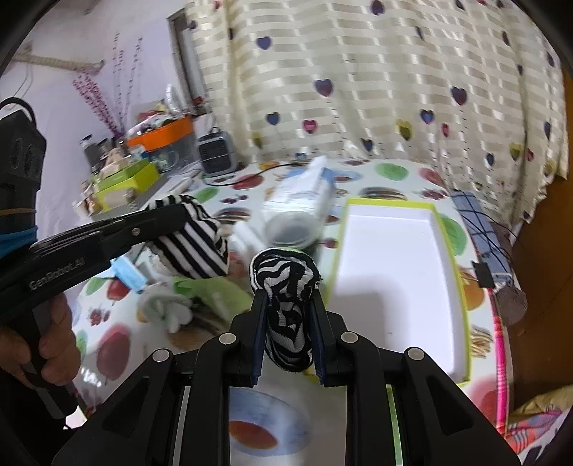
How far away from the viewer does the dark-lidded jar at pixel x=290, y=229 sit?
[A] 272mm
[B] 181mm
A
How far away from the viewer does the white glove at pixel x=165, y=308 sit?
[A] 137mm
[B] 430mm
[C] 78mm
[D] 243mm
D
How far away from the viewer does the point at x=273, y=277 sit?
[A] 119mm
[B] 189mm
A
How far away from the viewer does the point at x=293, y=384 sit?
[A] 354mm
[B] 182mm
B
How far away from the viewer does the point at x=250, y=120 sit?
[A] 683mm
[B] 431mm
A
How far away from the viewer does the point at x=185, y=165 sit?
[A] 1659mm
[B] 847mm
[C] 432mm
B
